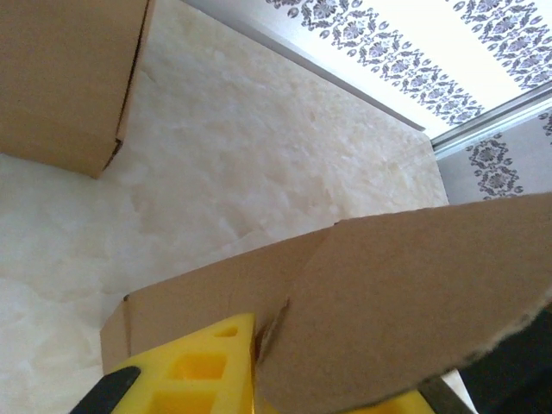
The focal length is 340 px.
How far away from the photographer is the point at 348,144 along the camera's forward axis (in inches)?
19.30

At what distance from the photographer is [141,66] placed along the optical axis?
12.01 inches

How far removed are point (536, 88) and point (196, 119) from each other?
64.6 centimetres

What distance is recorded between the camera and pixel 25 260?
20.4 cm

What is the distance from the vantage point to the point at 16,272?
199mm

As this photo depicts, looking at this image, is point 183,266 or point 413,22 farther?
point 413,22

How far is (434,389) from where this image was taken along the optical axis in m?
0.058

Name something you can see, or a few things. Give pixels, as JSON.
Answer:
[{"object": "paper box", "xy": [405, 302]}]

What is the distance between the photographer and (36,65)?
0.196 m

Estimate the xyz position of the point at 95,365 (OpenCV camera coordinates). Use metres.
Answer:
(-0.109, 0.097, 0.209)

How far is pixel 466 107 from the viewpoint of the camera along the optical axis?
2.154 ft

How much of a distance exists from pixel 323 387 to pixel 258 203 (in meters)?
0.285

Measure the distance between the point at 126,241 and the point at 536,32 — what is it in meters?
0.627

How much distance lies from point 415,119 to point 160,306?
662 millimetres

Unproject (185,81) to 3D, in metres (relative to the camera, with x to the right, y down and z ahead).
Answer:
(-0.083, -0.126, 0.332)

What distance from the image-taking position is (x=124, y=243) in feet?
0.803

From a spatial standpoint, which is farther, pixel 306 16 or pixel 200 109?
pixel 306 16

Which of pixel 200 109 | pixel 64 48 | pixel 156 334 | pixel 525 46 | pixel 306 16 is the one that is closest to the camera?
pixel 156 334
